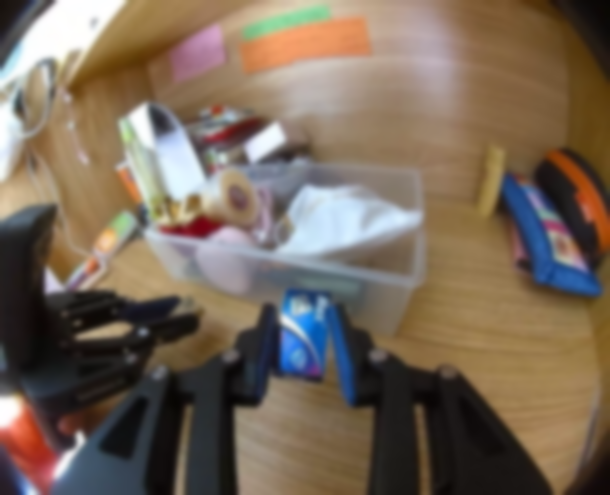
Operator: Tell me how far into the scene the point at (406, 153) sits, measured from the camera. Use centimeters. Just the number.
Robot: 28.8
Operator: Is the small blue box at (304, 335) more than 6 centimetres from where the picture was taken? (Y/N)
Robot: Y
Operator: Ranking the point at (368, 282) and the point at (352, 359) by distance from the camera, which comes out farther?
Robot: point at (368, 282)
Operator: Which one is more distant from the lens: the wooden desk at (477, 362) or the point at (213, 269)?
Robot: point at (213, 269)
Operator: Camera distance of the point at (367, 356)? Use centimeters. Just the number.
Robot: 7.7
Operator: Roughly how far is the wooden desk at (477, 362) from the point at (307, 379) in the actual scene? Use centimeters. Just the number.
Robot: 13.3
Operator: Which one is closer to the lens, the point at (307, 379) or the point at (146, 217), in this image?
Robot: point at (307, 379)
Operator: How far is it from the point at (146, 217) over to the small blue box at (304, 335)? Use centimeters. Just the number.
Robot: 43.8
